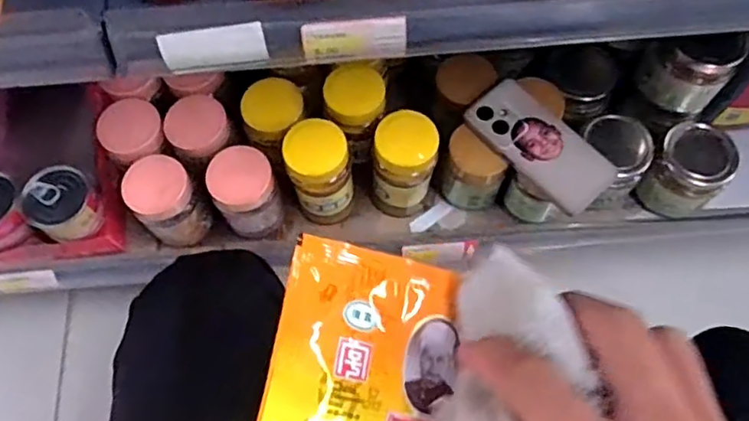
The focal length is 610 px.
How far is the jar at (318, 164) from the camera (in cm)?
68.9
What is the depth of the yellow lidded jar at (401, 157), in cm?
68.5
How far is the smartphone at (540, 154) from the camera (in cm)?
67.2
